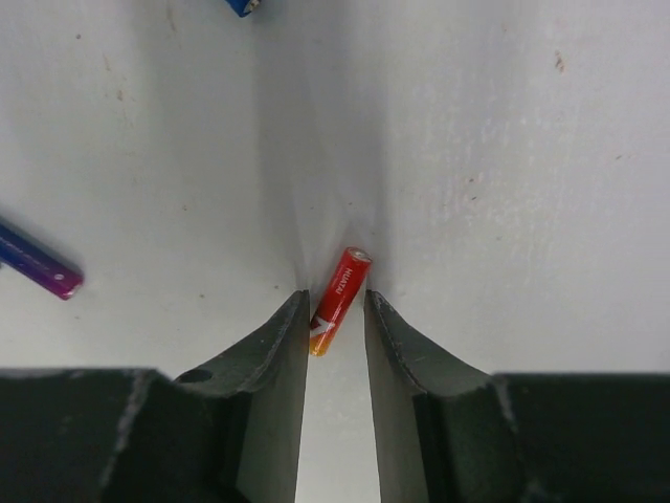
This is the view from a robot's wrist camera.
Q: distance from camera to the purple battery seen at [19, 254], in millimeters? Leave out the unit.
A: 148
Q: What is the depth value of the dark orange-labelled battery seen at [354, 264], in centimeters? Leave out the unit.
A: 14.2
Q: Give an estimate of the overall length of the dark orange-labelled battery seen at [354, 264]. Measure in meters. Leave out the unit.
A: 0.045
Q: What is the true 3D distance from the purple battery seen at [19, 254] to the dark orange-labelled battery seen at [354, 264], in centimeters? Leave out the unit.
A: 12.3
